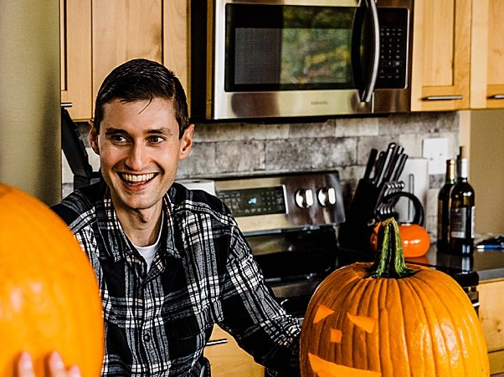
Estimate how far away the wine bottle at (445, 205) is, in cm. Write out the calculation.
Edge pixels: (450, 159), (440, 251)
Actual size ≈ 35.9 cm
Size in the image = √((450 - 440)² + (251 - 159)²) = 93 px
Focal length ≈ 1060 px
Distance = focal length · actual size / size in the image = 1060 · 35.9 / 93 = 409.2 cm
